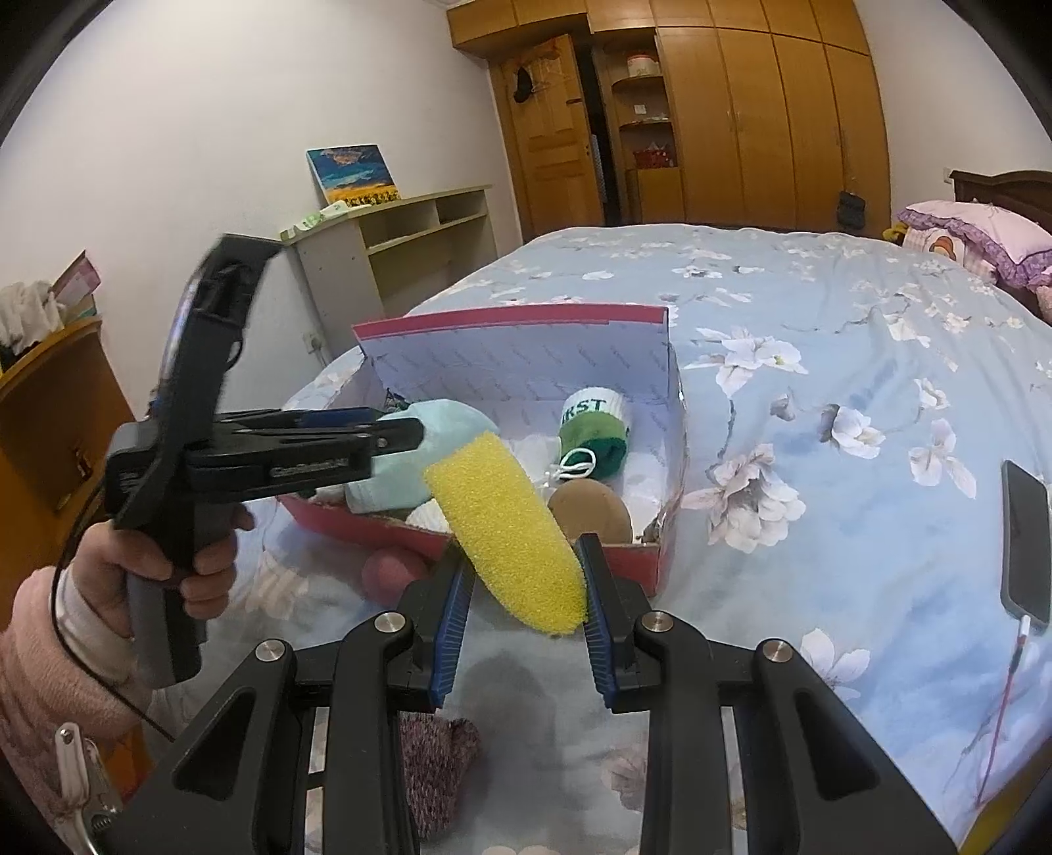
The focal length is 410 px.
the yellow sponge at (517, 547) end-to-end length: 0.058 m
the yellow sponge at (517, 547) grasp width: 0.025 m
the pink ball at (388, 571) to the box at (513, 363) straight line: 0.192 m
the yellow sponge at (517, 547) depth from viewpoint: 0.101 m
